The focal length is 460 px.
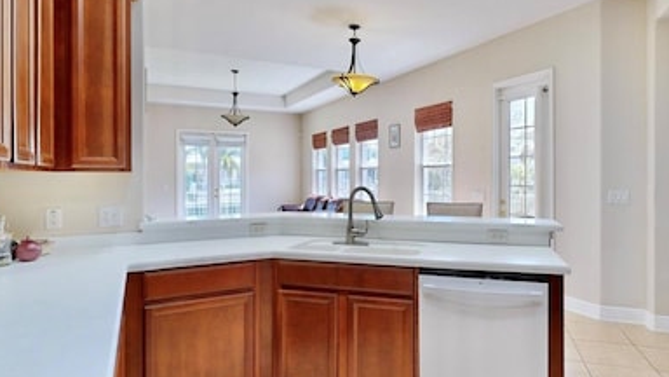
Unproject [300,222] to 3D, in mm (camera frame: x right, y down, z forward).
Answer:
(-208, 219, 3011)

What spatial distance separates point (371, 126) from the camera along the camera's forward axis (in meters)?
7.13

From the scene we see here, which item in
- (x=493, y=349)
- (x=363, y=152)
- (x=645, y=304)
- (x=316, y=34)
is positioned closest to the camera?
(x=493, y=349)

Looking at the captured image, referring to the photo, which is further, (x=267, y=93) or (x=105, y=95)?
(x=267, y=93)

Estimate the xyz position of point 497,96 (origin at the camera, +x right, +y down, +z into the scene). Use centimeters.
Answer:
(173, -97, 470)

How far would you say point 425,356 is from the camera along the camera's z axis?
2.13 metres

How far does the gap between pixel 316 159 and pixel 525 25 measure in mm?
5515

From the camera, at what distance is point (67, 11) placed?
2.21m

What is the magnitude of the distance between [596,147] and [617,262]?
981mm

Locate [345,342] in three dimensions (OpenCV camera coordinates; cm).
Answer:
(7, 77, 232)

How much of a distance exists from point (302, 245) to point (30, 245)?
1303 mm

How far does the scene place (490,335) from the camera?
1.99m

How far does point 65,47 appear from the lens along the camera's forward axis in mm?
2215

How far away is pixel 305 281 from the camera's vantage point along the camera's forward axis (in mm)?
2392

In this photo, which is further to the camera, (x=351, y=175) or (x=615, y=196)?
(x=351, y=175)

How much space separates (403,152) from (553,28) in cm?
269

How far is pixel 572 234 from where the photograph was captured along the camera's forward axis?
397cm

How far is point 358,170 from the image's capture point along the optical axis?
7.61 meters

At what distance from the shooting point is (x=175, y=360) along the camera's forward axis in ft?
7.46

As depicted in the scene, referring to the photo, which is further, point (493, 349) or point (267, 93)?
point (267, 93)

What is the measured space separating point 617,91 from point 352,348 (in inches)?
121

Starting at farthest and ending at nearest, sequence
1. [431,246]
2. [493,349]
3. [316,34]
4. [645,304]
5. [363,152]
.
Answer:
[363,152], [316,34], [645,304], [431,246], [493,349]

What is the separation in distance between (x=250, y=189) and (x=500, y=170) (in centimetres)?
569
